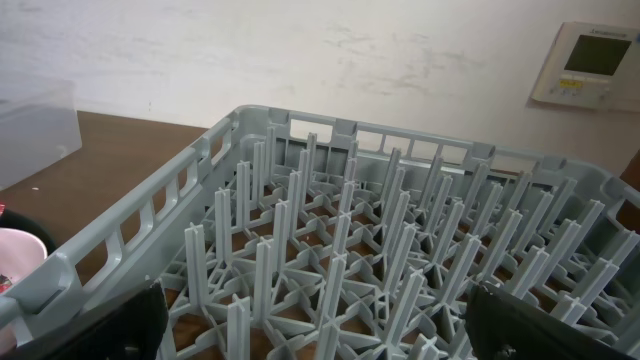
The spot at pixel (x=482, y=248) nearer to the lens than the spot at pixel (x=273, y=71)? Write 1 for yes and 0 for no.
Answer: 1
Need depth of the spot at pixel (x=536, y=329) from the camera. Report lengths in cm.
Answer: Maybe 6.7 centimeters.
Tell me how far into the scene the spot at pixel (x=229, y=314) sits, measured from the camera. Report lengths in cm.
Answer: The camera is 18.0 centimeters from the spot at pixel (x=229, y=314).
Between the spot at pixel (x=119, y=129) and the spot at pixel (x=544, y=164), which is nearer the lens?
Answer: The spot at pixel (x=544, y=164), by the look of it.
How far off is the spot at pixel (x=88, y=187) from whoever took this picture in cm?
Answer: That's 42.4 centimeters.
